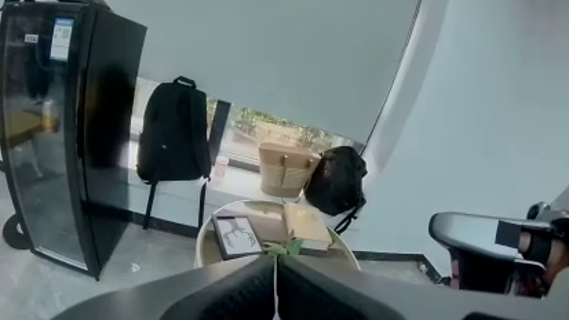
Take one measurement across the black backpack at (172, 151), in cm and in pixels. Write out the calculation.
Real span ≈ 34.6 cm
Edges: (138, 154), (208, 149)
Span in the image = √((208 − 138)² + (154 − 149)²) = 70 px
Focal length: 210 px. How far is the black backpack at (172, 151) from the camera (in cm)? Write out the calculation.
Distance from the camera = focal length × real span / span in the image = 210 × 34.6 / 70 = 103.8 cm
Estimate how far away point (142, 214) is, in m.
1.096
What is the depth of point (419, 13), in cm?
103.8
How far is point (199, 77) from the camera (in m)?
1.056
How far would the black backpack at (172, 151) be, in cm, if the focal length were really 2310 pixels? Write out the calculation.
Distance from the camera = focal length × real span / span in the image = 2310 × 34.6 / 70 = 1141.8 cm
